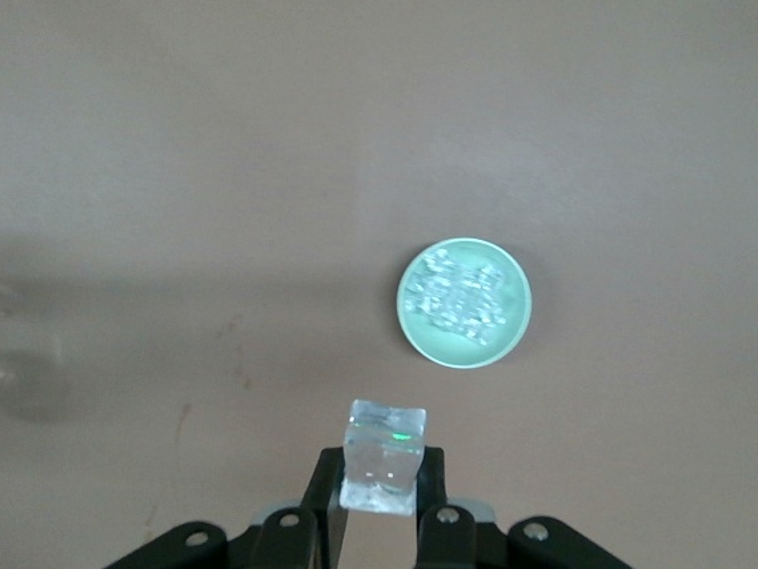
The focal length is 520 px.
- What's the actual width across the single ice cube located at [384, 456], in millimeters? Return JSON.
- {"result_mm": 22}
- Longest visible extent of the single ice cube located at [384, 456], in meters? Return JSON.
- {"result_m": 0.033}
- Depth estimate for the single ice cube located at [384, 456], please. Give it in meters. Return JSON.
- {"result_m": 0.143}
